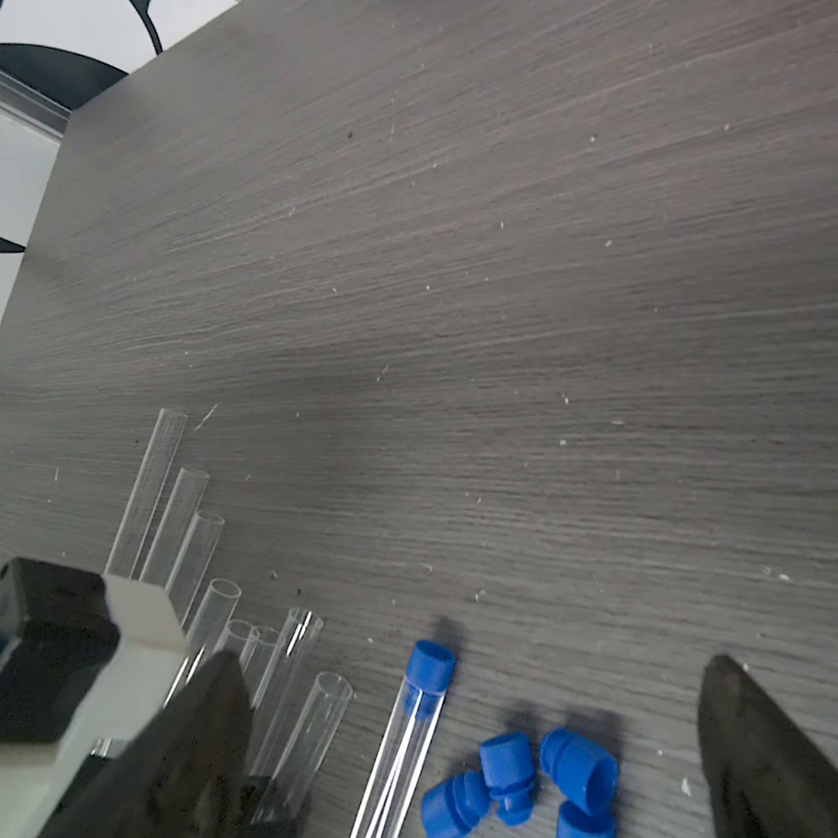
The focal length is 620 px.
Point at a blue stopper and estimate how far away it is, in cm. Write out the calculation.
Position in the image: (451, 809)
Endpoints: (424, 827), (487, 790)
Span in pixels = √((487 - 424)² + (827 - 790)²) = 73 px
Physical span ≈ 2.3 cm
Distance from the camera = focal length · physical span / span in pixels = 620 · 2.3 / 73 = 19.5 cm
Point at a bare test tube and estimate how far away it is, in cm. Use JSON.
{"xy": [169, 425], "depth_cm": 39.2}
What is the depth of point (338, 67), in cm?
41.5
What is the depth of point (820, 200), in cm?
19.7
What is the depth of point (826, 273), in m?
0.190
